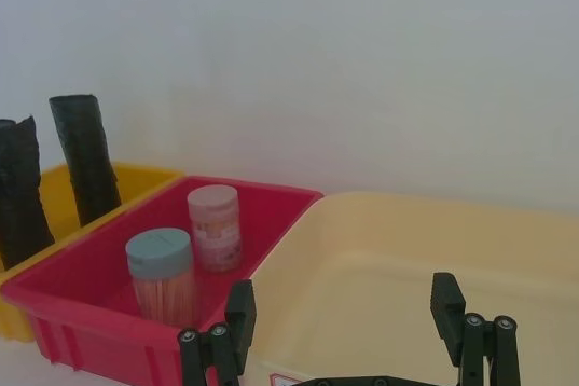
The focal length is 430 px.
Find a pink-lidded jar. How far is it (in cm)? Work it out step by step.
Position in the image: (212, 204)
Edge pixels: (211, 186), (220, 271)
Size in the image = √((220 − 211)² + (271 − 186)²) = 85 px
Physical size ≈ 8.6 cm
Depth = focal length × physical size / size in the image = 430 × 8.6 / 85 = 43.5 cm
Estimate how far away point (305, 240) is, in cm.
39.5
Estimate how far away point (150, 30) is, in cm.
52.2
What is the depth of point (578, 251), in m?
0.391
